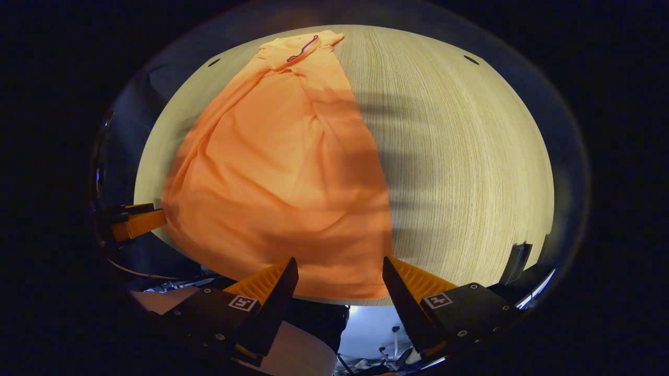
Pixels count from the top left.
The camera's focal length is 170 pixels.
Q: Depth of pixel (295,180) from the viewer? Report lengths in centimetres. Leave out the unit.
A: 17.0
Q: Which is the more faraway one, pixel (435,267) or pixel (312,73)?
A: pixel (312,73)
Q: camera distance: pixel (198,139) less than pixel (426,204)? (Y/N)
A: N
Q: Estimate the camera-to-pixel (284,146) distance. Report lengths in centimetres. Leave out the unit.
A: 17.5
